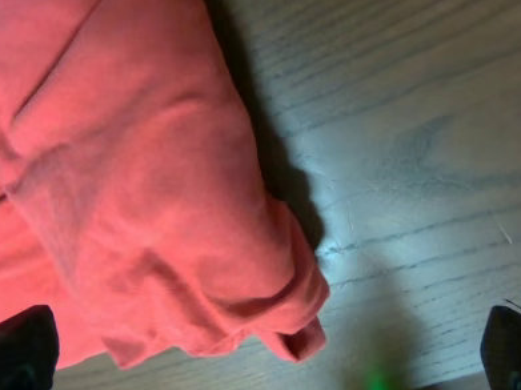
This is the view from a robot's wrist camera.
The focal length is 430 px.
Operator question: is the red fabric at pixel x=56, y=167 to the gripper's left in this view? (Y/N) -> Y
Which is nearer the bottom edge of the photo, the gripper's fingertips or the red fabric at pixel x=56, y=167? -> the gripper's fingertips
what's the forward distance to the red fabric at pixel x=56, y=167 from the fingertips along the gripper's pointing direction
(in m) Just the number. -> 0.084
